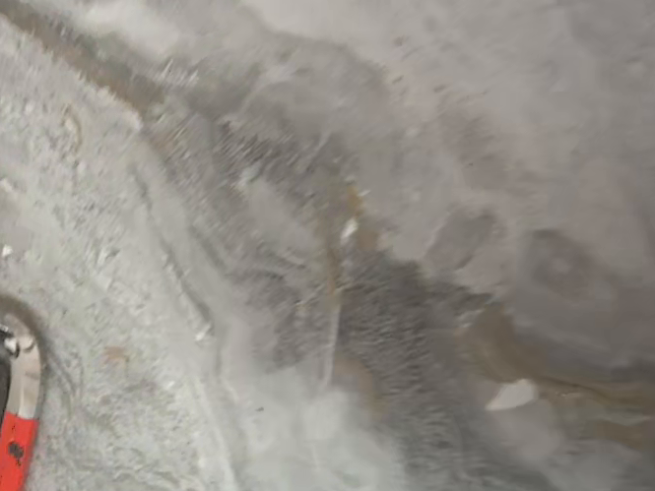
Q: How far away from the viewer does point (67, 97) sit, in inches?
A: about 8.6 inches
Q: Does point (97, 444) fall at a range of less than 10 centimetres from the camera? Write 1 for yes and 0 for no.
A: 0
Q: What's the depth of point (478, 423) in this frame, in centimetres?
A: about 21.1 centimetres
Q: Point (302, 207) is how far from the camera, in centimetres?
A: about 21.8 centimetres
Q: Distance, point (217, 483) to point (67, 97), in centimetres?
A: about 13.1 centimetres
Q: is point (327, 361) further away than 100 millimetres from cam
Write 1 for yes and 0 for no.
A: 1
